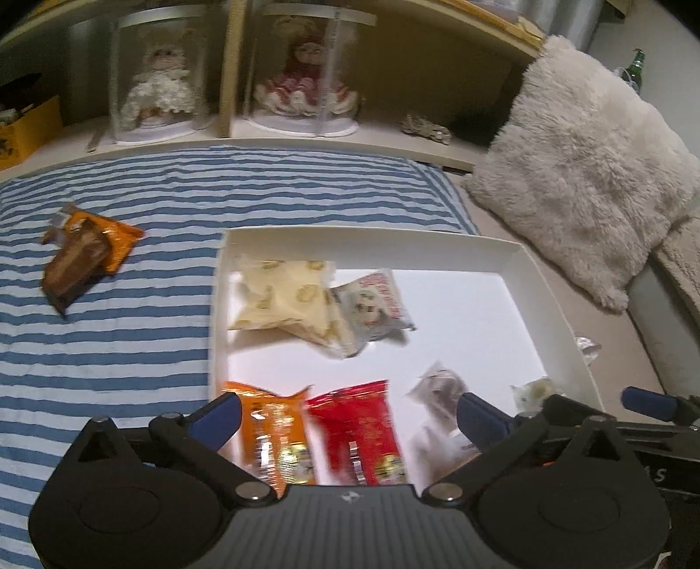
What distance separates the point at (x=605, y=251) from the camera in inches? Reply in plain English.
The camera sees the point at (x=605, y=251) at a depth of 14.9 in.

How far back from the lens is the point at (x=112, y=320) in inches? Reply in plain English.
The camera's distance to the point at (x=112, y=320) comes out to 8.7 in.

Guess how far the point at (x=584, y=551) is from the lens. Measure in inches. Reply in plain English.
The point at (x=584, y=551) appears at a camera distance of 1.4 in.

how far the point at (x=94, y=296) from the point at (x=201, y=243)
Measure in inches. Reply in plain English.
Straight-line distance, the point at (x=94, y=296) to the point at (x=201, y=243): 4.7 in.

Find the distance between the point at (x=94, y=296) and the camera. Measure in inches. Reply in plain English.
The estimated depth of the point at (x=94, y=296) from the camera is 9.0 in.

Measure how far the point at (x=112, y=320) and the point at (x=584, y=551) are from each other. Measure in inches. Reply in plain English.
The distance from the point at (x=112, y=320) to the point at (x=584, y=551) is 12.1 in.

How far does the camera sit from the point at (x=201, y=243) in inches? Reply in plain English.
The point at (x=201, y=243) sits 11.4 in from the camera.

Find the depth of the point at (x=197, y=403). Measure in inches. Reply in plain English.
The range from the camera to the point at (x=197, y=403) is 8.4 in.

